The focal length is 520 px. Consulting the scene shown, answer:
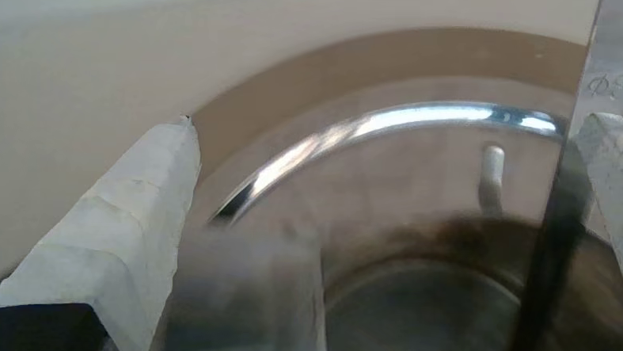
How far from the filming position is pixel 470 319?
187 millimetres

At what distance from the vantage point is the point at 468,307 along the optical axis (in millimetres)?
186

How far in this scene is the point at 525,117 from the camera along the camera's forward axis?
20.4cm

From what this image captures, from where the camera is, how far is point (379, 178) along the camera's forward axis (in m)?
0.211

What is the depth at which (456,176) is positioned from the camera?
7.95 inches

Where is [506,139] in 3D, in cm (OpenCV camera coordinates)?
(7.9, -1.5, 20.3)

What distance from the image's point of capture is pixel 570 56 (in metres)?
0.219

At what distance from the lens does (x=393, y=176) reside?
20.9 centimetres

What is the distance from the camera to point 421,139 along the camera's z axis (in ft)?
0.691

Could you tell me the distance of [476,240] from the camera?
0.630ft
